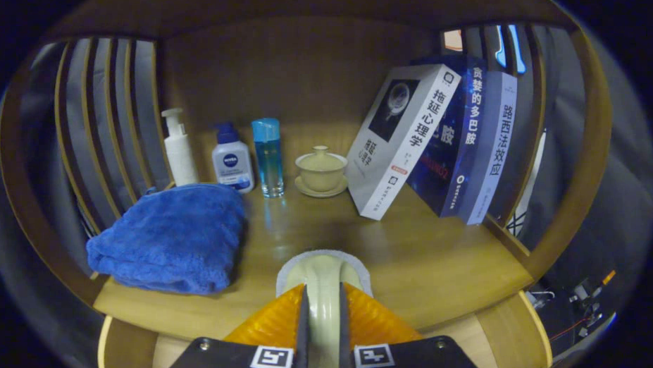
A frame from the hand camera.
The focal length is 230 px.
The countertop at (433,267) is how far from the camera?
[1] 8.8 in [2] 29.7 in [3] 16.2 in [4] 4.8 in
1
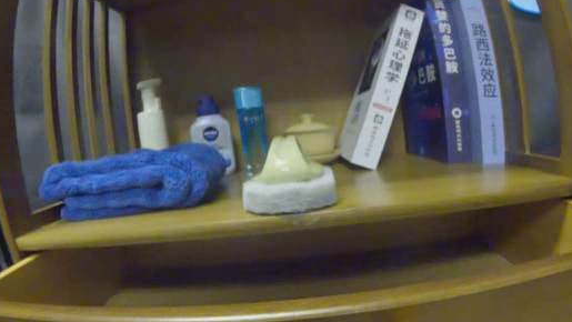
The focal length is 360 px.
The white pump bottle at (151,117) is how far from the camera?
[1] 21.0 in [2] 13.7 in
1
